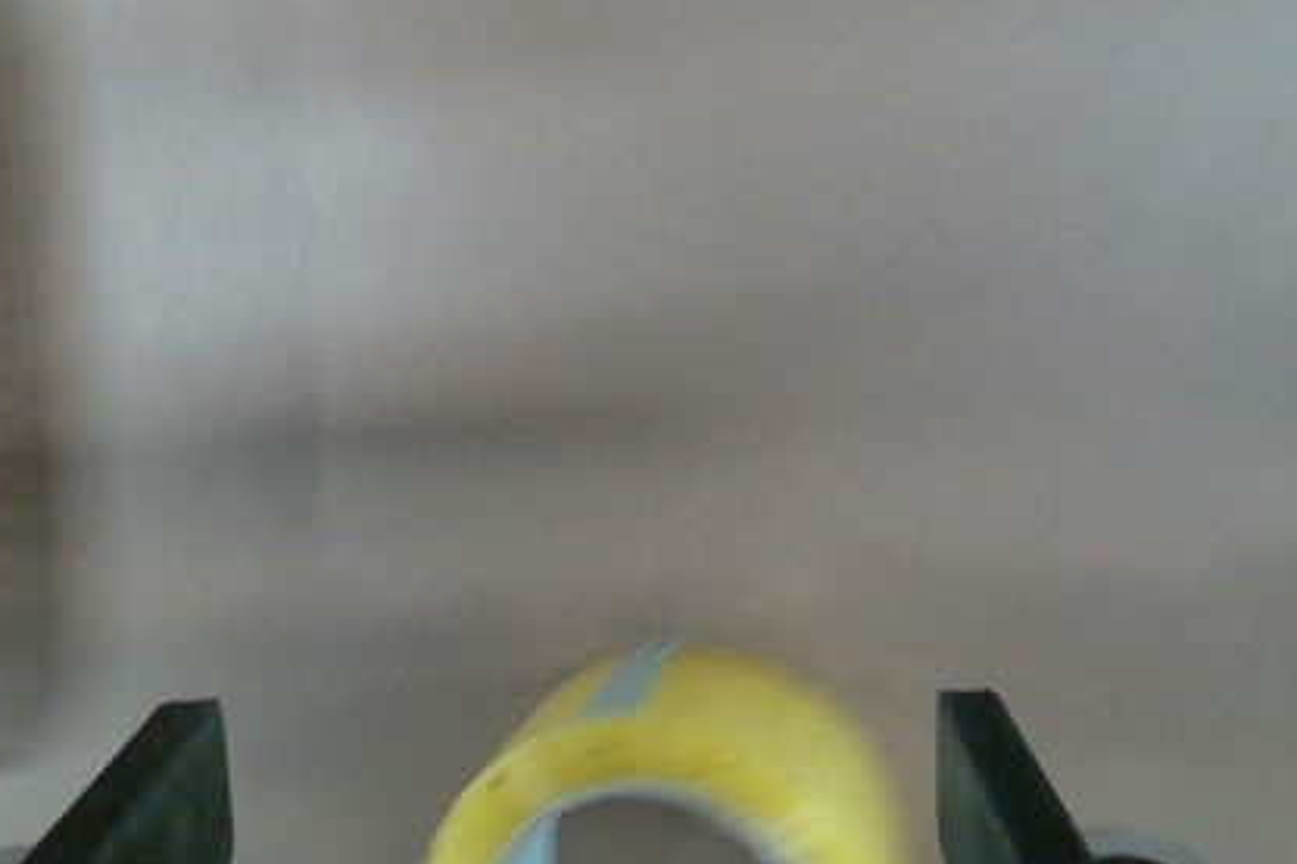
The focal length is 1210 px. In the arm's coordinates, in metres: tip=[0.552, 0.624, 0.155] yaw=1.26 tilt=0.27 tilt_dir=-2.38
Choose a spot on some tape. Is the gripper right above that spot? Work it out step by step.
Tape: pixel (712, 734)
Where the gripper would land: (750, 519)
Offset right in the picture ≈ 0.000 m
Offset up in the picture ≈ -0.038 m
Picture right, in the arm's axes = (cos(yaw), sin(yaw)) = (cos(1.26), sin(1.26)) = (0.306, 0.952)
Picture up, in the arm's axes = (-sin(yaw), cos(yaw)) = (-0.952, 0.306)
Move = offset right * picture right + offset up * picture up = 0.000 * (0.306, 0.952) + (-0.038) * (-0.952, 0.306) = (0.036, -0.012) m
Target = tip + move = (0.552, 0.624) + (0.036, -0.012) = (0.588, 0.612) m
Length of the move = sqrt(0.036^2 + (-0.012)^2) = 0.038 m
Lined up (within 0.02 m)? 0.038 >= 0.02, so no
